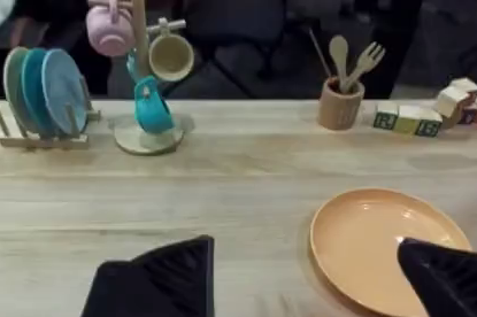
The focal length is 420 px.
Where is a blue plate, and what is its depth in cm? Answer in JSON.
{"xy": [35, 99], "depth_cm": 53.6}
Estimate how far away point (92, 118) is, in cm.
65.1
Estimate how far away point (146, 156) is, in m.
0.598
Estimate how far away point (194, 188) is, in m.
0.554
